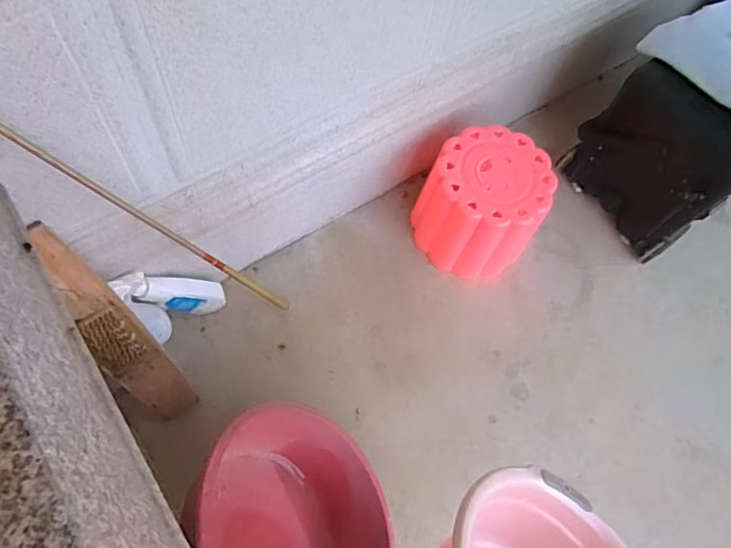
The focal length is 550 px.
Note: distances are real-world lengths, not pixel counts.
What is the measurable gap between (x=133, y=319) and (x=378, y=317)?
49.6 cm

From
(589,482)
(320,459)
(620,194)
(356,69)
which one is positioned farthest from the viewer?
(620,194)

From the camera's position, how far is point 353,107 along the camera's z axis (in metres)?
0.906

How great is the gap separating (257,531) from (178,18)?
0.760 m

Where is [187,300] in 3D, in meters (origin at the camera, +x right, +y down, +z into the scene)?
(-0.335, 0.050, 1.013)

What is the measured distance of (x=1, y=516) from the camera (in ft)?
0.900

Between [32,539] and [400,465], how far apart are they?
829 mm

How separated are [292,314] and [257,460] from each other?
1.035 feet

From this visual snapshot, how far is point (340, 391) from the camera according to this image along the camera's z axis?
1080 millimetres

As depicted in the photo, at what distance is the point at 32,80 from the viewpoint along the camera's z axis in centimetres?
53.5

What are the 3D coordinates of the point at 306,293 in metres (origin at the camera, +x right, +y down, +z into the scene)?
(-0.126, 0.041, 1.152)

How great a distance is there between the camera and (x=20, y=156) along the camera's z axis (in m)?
0.595

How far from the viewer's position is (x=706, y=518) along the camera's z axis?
1.030m

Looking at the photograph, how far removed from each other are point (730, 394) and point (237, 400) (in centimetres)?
99.2

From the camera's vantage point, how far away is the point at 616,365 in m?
1.141

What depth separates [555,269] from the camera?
1.216 meters

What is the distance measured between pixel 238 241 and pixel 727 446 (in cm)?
102.1

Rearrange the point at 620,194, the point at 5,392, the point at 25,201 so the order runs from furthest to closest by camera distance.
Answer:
the point at 620,194 > the point at 25,201 > the point at 5,392

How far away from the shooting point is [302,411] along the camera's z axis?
956mm

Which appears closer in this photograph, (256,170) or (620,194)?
(256,170)

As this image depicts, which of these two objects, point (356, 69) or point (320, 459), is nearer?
point (356, 69)

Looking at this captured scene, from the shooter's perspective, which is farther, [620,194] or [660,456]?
[620,194]

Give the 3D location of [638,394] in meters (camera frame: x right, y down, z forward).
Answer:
(0.548, 0.242, 1.124)
